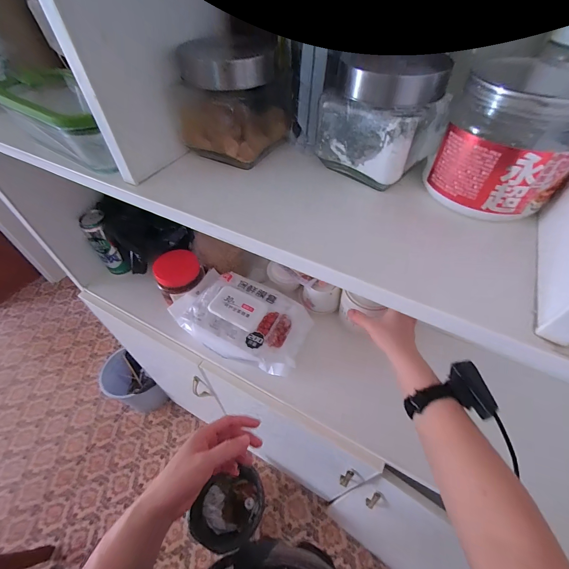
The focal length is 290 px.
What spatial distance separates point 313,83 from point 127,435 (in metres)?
1.559

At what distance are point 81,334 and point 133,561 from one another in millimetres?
1693

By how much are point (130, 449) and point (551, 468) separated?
147.5cm

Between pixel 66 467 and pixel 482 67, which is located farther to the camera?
pixel 66 467

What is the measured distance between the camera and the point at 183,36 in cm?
28.6

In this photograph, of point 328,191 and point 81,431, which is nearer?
point 328,191

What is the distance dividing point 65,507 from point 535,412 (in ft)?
5.315

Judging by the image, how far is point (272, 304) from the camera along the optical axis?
608mm

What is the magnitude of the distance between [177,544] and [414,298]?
1.349 meters

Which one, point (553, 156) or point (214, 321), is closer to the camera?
point (553, 156)

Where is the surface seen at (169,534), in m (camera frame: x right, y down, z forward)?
(-0.433, 0.943, 1.098)

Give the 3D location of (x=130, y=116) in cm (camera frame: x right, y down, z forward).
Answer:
(-14.8, -16.2, 28.0)

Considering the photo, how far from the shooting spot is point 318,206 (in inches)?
13.67

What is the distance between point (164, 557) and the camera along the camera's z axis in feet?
3.470

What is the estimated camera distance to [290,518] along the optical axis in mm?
1131

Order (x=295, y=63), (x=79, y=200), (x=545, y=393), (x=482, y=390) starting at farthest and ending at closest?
1. (x=79, y=200)
2. (x=545, y=393)
3. (x=482, y=390)
4. (x=295, y=63)

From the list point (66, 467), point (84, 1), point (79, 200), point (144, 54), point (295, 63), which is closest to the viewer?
point (84, 1)

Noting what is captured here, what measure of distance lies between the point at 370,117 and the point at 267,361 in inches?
16.85

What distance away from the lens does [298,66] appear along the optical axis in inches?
11.99

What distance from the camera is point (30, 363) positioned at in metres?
1.543

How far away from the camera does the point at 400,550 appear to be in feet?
3.310

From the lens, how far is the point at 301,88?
31.4 centimetres

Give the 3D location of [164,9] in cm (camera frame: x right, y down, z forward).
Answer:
(-10.8, -24.8, 26.2)
